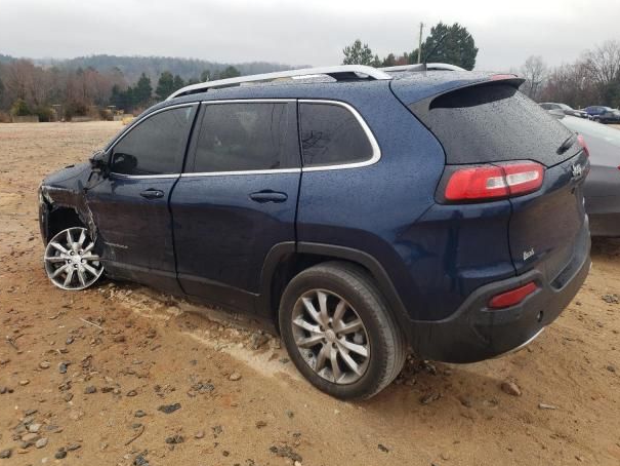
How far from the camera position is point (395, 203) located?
2.43 m

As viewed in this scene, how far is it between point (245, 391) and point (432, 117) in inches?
75.2

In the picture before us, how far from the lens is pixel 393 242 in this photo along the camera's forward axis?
2.44 m

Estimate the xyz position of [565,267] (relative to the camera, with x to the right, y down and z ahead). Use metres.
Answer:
(1.38, 0.19, 2.73)

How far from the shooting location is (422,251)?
238 centimetres

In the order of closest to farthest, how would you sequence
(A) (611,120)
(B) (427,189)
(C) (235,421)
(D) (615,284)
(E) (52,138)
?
1. (B) (427,189)
2. (C) (235,421)
3. (D) (615,284)
4. (E) (52,138)
5. (A) (611,120)

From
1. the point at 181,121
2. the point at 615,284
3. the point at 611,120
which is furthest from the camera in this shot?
the point at 611,120

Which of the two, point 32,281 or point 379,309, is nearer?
point 379,309

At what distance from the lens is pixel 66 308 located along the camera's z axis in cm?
420

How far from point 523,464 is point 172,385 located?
2.01m

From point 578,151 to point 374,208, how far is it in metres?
1.42

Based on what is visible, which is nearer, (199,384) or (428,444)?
(428,444)

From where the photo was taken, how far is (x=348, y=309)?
2739 millimetres

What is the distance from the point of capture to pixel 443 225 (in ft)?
7.60

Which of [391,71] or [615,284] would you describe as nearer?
[391,71]

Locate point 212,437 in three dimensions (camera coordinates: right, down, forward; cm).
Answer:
(-51, 108, 268)

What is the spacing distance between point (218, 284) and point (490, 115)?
1959 millimetres

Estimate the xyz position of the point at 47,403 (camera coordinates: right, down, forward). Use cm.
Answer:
(-154, 100, 297)

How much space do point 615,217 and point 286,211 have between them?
11.9 ft

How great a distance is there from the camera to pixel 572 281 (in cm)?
275

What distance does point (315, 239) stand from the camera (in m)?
2.72

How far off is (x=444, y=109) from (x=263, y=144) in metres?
1.09

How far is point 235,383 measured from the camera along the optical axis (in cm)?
314
